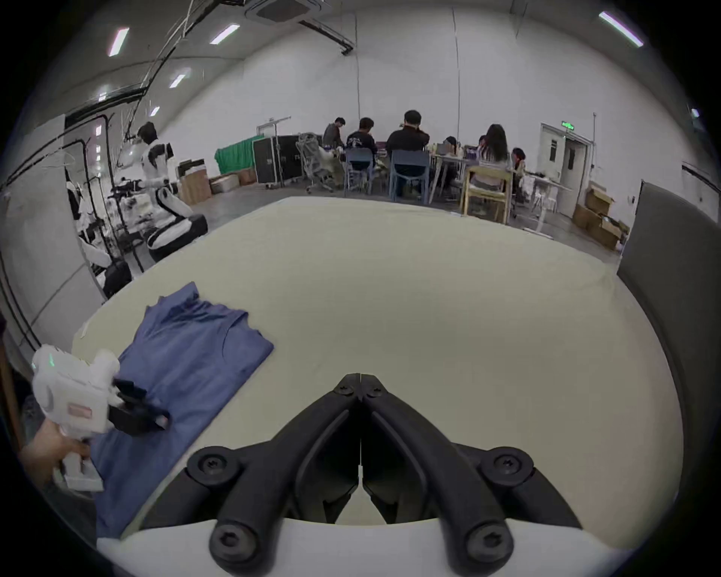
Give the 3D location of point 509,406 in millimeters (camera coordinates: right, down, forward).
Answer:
(215, 169, 229)

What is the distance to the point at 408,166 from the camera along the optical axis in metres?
2.275

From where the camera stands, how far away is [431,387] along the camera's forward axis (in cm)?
27.2

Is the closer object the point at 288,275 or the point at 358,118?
the point at 288,275

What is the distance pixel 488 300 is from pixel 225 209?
4.679m

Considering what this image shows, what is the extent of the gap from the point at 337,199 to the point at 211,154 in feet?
32.884

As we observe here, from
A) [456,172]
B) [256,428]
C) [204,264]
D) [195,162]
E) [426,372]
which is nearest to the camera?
[256,428]

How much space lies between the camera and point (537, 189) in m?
2.262

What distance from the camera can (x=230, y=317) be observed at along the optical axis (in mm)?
384

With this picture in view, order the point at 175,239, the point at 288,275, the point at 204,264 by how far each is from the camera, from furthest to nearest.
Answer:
the point at 175,239
the point at 204,264
the point at 288,275

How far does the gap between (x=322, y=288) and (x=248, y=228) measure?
2.072ft

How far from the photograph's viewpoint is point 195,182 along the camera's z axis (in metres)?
4.490

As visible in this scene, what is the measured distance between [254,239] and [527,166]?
5.853m

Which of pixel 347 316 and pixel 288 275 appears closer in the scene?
pixel 347 316

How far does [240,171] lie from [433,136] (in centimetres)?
607.3

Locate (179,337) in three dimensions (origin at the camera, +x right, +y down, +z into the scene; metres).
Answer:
(-0.373, 0.099, 0.331)

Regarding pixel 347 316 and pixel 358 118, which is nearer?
pixel 347 316

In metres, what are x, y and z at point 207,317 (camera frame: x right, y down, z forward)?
(-0.330, 0.061, 0.384)

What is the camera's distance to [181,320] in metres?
0.376

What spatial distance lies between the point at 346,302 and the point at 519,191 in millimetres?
4781

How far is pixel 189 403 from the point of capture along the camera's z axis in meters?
0.229

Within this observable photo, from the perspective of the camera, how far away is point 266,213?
1.025 meters

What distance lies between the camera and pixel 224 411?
0.233 metres
